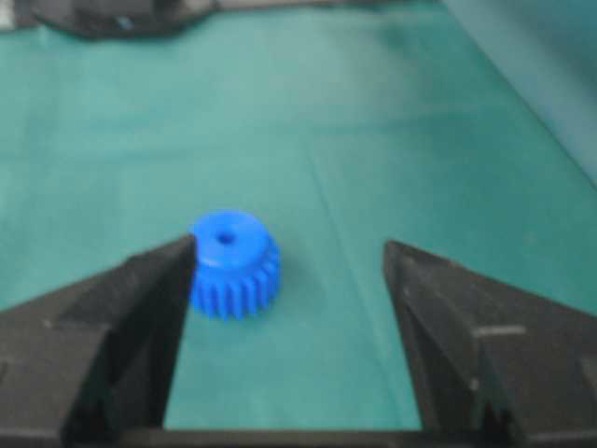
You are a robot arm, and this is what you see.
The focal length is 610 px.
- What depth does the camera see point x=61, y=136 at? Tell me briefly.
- Somewhere near 52.4 centimeters.
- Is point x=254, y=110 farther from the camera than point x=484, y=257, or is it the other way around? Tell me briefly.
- Probably point x=254, y=110.
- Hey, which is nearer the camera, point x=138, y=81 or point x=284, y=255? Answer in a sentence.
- That's point x=284, y=255.
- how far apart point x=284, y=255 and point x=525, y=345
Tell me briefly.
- Somewhere around 33.8 centimeters.
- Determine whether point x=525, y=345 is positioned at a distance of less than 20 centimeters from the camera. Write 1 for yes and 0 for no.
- 1
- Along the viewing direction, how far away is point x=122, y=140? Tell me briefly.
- Somewhere near 52.2 centimeters.
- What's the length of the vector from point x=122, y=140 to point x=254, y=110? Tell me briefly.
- About 12.1 centimeters.
